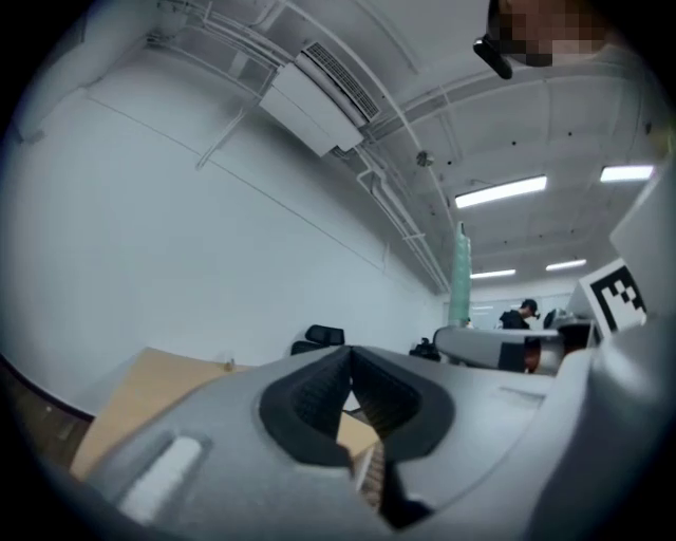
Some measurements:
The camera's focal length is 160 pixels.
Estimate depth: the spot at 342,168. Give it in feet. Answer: Approximately 6.9 ft.
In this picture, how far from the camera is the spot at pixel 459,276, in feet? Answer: Approximately 0.5 ft.
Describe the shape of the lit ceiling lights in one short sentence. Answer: They are long, narrow rectangles.
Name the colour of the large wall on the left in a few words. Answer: White or pale grey
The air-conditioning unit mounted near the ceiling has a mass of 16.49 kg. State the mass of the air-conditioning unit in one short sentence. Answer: The air-conditioning unit has a mass of 16.49 kg.
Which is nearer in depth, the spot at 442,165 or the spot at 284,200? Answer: The spot at 284,200.
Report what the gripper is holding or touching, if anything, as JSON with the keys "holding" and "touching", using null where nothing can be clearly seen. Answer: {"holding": null, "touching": null}
